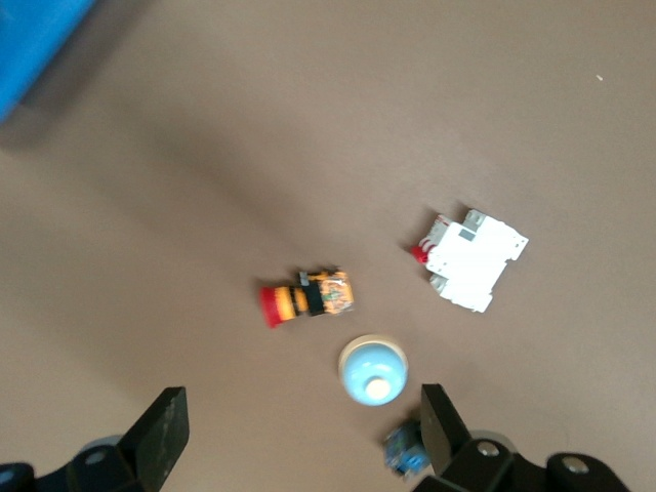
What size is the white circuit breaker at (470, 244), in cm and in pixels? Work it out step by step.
Actual size ≈ 7.5 cm
Opposite edges: (440, 294), (488, 216)
Size in the image = √((488 − 440)² + (294 − 216)²) = 92 px
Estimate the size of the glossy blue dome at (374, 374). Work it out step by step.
Actual size ≈ 6.2 cm
Opposite edges: (374, 335), (374, 405)
Size in the image = 405 − 335 = 70 px
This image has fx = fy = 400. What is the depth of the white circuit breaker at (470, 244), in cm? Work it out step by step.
Distance from the camera = focal length × actual size / size in the image = 400 × 7.5 / 92 = 32.6 cm
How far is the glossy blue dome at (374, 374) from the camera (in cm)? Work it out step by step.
Distance from the camera = focal length × actual size / size in the image = 400 × 6.2 / 70 = 35.4 cm
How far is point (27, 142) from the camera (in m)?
0.328
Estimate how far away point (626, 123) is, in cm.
33.5
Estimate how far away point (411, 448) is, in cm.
37.8
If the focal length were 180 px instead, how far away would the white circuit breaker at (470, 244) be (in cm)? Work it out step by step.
Distance from the camera = focal length × actual size / size in the image = 180 × 7.5 / 92 = 14.7 cm
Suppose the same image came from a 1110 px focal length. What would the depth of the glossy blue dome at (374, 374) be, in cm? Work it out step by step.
Distance from the camera = focal length × actual size / size in the image = 1110 × 6.2 / 70 = 98.3 cm
